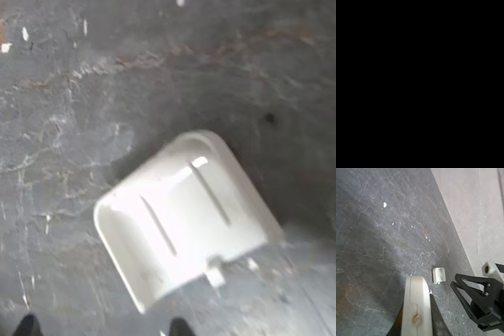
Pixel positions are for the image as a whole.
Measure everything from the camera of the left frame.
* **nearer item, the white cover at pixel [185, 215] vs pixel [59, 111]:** white cover at pixel [185, 215]
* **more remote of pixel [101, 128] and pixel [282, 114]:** pixel [101, 128]
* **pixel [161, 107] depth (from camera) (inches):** 5
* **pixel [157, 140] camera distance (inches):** 5
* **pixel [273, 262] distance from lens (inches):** 5
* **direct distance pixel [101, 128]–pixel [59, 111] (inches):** 1
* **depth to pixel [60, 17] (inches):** 6
